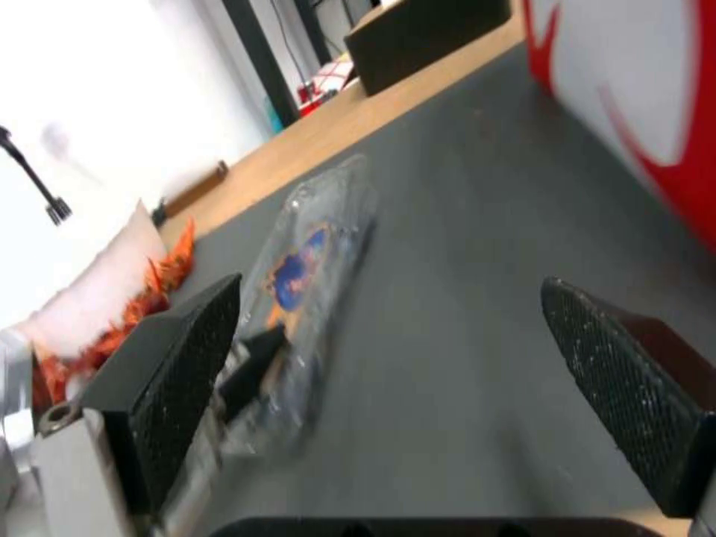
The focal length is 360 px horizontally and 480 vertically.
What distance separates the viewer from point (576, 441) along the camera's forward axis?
0.520 feet

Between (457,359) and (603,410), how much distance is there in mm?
124

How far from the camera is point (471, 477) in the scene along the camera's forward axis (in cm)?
17.3

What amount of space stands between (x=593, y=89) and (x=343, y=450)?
0.726 feet

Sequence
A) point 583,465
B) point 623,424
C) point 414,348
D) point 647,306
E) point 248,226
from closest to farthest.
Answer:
point 623,424, point 583,465, point 647,306, point 414,348, point 248,226

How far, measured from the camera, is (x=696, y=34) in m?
0.13

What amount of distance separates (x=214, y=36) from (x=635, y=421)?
0.93 meters

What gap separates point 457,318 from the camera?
0.765ft

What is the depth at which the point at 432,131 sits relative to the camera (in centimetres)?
40.2

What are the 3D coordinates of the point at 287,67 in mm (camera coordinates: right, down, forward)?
(-192, -420, 987)

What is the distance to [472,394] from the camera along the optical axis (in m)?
0.20

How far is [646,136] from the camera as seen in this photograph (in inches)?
7.02

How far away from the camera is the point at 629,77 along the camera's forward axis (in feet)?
0.58

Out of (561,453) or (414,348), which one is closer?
(561,453)

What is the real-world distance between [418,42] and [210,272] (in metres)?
0.38

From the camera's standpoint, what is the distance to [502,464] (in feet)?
0.56

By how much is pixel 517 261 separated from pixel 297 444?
0.17m

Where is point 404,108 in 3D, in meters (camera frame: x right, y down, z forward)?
(0.063, -0.165, 0.487)

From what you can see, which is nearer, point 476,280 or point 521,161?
point 476,280

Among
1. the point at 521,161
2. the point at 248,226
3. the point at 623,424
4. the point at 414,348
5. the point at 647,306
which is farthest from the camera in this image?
the point at 248,226

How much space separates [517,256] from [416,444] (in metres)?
0.11

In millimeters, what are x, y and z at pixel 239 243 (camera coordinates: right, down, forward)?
(-160, -29, 493)

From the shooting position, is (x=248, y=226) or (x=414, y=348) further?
(x=248, y=226)
